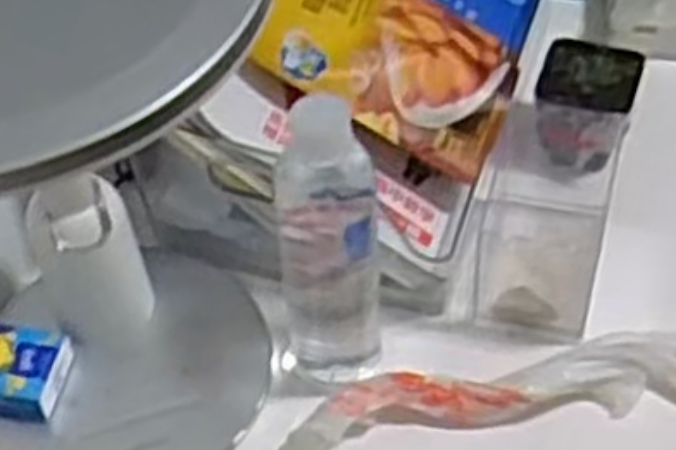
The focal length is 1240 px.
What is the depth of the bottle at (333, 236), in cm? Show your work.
Edges: (317, 94), (338, 381)
Physical span ≈ 17.0 cm
Span in the image = √((338 - 317)² + (381 - 94)²) = 288 px
Depth = focal length × physical span / span in the image = 1240 × 17.0 / 288 = 73.2 cm
